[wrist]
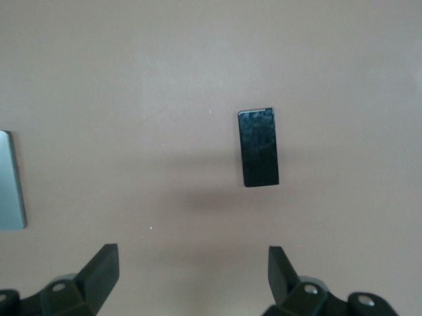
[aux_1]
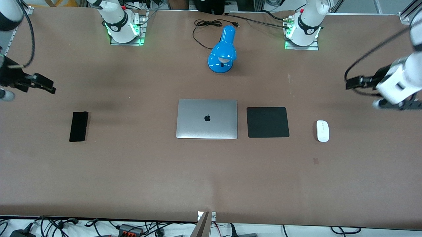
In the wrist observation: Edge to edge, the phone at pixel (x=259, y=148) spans 7 cm.
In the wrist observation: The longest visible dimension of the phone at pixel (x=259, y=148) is 16 cm.
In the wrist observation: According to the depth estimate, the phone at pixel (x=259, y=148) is 52 cm from the camera.
